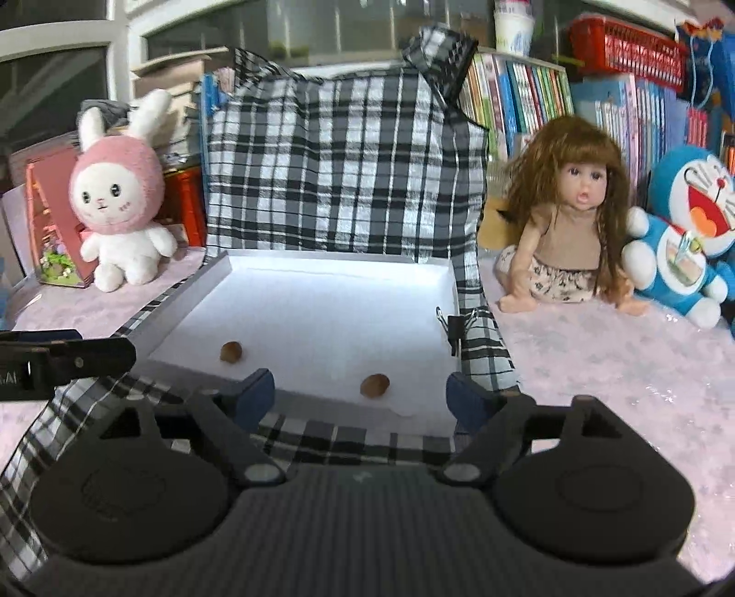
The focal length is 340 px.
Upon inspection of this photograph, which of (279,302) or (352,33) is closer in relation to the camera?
(279,302)

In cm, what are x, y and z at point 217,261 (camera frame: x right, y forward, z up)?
(-19.7, 43.1, 4.2)

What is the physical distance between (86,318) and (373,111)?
1.612 feet

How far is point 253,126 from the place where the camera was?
1.395 ft

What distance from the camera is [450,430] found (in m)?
0.23

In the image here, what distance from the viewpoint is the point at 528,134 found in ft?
1.47

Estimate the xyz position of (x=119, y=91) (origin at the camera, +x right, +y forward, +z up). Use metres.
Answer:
(-0.637, 0.604, 0.526)

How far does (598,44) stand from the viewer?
325mm

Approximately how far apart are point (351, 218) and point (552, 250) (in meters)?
0.26

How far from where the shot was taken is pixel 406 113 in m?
0.40

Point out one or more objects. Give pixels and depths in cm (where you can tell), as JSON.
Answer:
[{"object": "pale pink patterned cover", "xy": [619, 381], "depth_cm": 25.5}, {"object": "white tray", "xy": [321, 280], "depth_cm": 42.4}, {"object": "red plastic basket", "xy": [624, 46]}]

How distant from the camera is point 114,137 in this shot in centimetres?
35.9

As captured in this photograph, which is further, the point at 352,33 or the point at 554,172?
the point at 352,33

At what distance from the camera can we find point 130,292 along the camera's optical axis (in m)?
0.43

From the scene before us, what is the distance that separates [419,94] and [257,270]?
0.32m

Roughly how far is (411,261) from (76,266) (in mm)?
548

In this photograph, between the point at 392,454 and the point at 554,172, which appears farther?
the point at 554,172

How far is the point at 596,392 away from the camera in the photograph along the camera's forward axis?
0.820 ft
